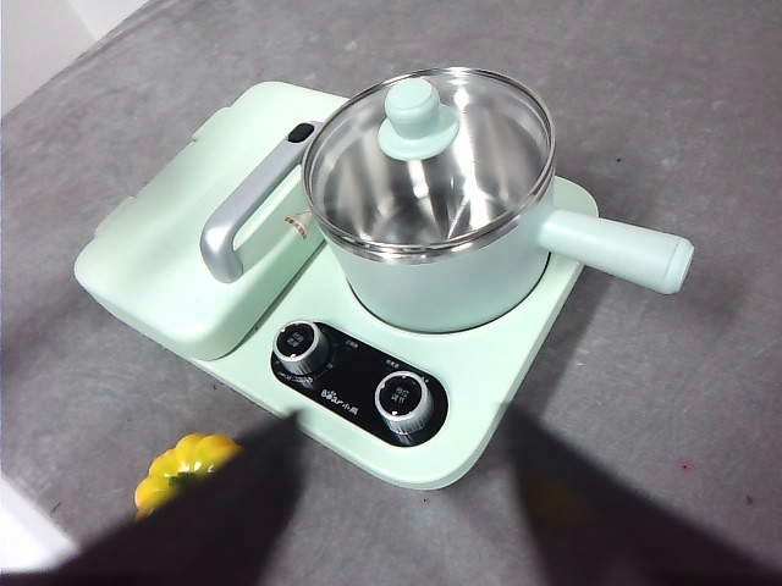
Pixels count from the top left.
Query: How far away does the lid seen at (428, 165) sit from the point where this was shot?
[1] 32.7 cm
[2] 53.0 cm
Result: 1
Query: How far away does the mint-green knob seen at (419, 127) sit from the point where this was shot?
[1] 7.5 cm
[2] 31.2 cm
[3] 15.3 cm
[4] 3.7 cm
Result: 2
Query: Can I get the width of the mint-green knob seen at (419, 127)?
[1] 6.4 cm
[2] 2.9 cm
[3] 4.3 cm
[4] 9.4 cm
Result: 3
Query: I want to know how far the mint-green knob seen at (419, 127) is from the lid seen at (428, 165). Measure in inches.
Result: 0.9 in
